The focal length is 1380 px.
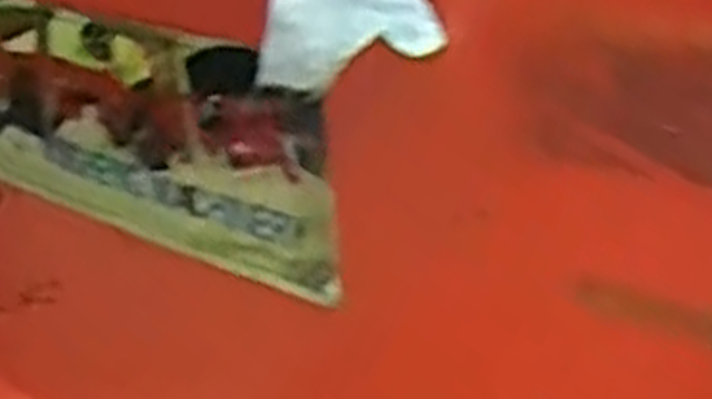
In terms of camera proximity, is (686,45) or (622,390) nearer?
(686,45)

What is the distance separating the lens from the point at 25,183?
70.6 cm

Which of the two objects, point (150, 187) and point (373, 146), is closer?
point (373, 146)

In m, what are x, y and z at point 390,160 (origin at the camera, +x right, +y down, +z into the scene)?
(0.014, -0.016, 0.555)

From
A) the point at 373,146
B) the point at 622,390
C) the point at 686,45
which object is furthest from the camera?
the point at 622,390

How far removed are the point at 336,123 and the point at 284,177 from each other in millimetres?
34

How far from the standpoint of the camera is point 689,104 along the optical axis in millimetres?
406

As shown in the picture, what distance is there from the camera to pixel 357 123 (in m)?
0.53

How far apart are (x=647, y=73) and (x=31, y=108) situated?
365mm

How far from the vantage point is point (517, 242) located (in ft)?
1.87

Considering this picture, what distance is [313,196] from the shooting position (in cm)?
55.7

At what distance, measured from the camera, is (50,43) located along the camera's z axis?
2.187ft

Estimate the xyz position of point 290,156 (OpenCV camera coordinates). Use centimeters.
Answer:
(-2.6, -1.7, 54.3)

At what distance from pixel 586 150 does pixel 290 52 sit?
0.10m

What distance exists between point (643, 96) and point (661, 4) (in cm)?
2.9

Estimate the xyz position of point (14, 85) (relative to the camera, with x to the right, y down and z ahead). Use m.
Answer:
(-0.169, -0.057, 0.680)

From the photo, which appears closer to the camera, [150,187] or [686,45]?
[686,45]

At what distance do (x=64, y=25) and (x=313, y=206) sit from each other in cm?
21.0

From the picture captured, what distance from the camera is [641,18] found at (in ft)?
1.36

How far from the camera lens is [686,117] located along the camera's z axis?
16.07 inches

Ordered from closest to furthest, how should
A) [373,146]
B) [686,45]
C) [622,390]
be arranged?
[686,45] < [373,146] < [622,390]

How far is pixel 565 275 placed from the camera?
0.58 m

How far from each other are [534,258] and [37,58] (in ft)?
0.87
